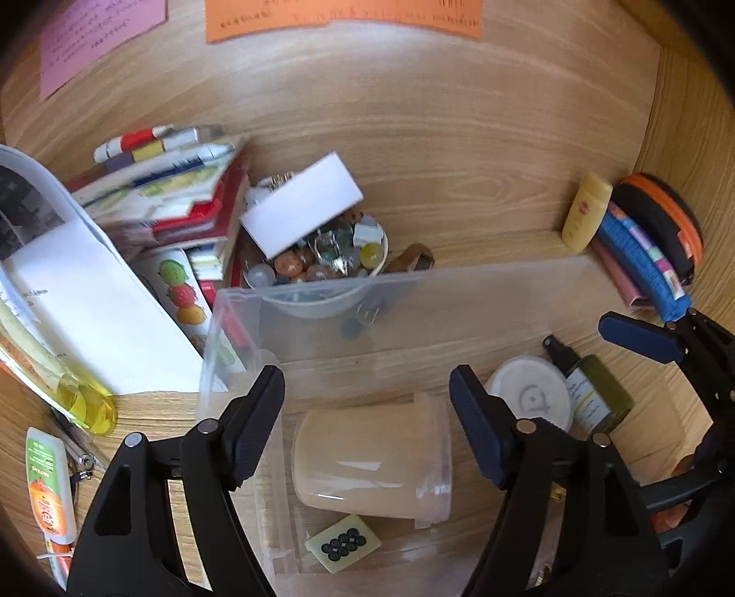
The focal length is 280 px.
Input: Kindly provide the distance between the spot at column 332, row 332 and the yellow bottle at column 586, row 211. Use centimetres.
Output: 31.3 centimeters
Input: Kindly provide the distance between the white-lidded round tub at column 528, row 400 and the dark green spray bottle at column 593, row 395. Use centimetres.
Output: 4.9 centimeters
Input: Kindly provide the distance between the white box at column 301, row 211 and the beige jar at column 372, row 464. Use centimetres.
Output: 13.9 centimeters
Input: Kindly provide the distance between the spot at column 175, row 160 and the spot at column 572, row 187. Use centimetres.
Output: 40.1 centimeters
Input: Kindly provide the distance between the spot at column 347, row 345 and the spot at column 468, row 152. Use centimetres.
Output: 20.1 centimeters
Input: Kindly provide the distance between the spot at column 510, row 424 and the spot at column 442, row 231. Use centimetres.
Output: 24.0 centimeters
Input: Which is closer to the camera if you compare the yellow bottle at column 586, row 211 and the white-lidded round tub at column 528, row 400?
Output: The white-lidded round tub
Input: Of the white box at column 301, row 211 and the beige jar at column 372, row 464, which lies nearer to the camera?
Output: The beige jar
